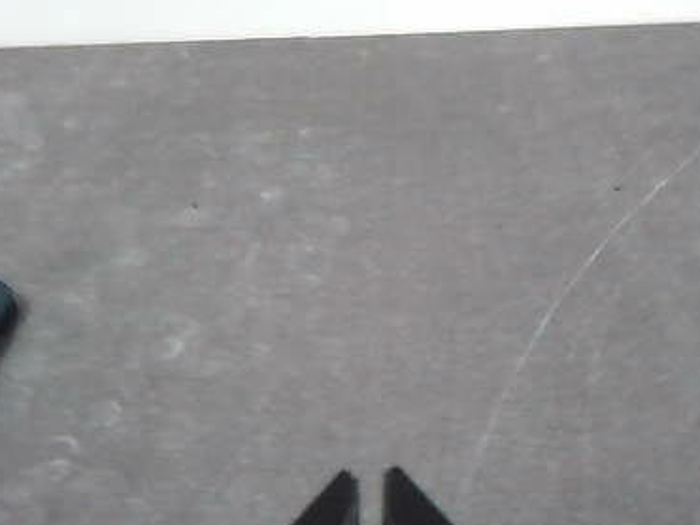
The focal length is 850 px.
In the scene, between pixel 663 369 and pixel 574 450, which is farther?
pixel 663 369

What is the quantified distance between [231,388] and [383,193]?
0.17 meters

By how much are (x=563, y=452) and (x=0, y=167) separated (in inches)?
14.66

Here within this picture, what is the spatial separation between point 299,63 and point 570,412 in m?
0.42

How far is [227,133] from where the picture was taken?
0.54 m

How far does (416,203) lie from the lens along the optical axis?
45.1 centimetres

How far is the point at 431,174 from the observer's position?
48.0cm

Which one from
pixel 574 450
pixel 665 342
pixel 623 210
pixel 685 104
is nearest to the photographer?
pixel 574 450

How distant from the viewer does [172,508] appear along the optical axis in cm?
27.4

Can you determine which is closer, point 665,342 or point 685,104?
point 665,342

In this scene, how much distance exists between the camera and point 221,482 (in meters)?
0.28

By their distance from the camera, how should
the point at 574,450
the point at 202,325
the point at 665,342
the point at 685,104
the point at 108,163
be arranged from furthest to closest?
the point at 685,104 → the point at 108,163 → the point at 202,325 → the point at 665,342 → the point at 574,450

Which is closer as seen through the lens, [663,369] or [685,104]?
[663,369]

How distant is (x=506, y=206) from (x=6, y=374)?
0.25 meters

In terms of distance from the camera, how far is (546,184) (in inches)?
18.24

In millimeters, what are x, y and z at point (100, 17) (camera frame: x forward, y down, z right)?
(703, -197, -201)

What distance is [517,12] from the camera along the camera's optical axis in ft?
2.30

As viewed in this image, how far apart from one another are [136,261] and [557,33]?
0.44 meters

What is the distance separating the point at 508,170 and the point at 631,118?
0.370 ft

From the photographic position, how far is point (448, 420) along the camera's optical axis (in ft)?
1.00

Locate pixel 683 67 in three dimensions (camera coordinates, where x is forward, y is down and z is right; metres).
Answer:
(0.615, -0.140, 0.240)

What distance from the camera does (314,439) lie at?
0.30m

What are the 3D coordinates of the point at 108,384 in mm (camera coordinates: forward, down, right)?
(329, 47, -93)
